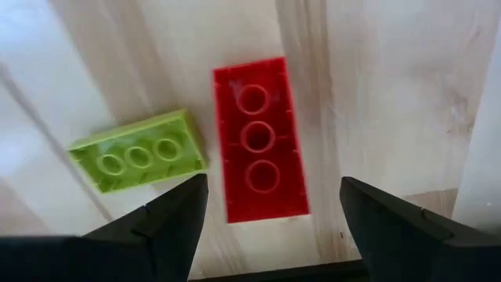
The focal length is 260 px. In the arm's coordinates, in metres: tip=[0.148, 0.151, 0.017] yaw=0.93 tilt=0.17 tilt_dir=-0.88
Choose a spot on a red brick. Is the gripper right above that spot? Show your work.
Red brick: at (258, 140)
Where the gripper would land: (276, 185)
Error right in the picture ≈ -0.008 m
Error up in the picture ≈ 0.018 m
Picture right, in the arm's axes = (cos(yaw), sin(yaw)) = (cos(0.93), sin(0.93)) = (0.598, 0.802)
Picture up, in the arm's axes = (-sin(yaw), cos(yaw)) = (-0.802, 0.598)
Move = error right × picture right + error up × picture up = -0.008 × (0.598, 0.802) + 0.018 × (-0.802, 0.598) = (-0.019, 0.004) m
New position = tip + move = (0.148, 0.151) + (-0.019, 0.004) = (0.129, 0.155) m
Distance to move = √((-0.019)² + 0.004²) = 0.019 m
Lined up (within 0.02 m)? 0.019 < 0.02, so yes
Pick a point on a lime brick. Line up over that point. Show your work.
Lime brick: at (140, 149)
Where the gripper would land: (276, 185)
Error right in the picture ≈ -0.069 m
Error up in the picture ≈ 0.001 m
Picture right, in the arm's axes = (cos(yaw), sin(yaw)) = (cos(0.93), sin(0.93)) = (0.598, 0.802)
Picture up, in the arm's axes = (-sin(yaw), cos(yaw)) = (-0.802, 0.598)
Move = error right × picture right + error up × picture up = -0.069 × (0.598, 0.802) + 0.001 × (-0.802, 0.598) = (-0.042, -0.055) m
New position = tip + move = (0.148, 0.151) + (-0.042, -0.055) = (0.106, 0.096) m
Distance to move = √((-0.042)² + (-0.055)²) = 0.069 m
Already lined up (within 0.02 m)? 0.069 ≥ 0.02, so no
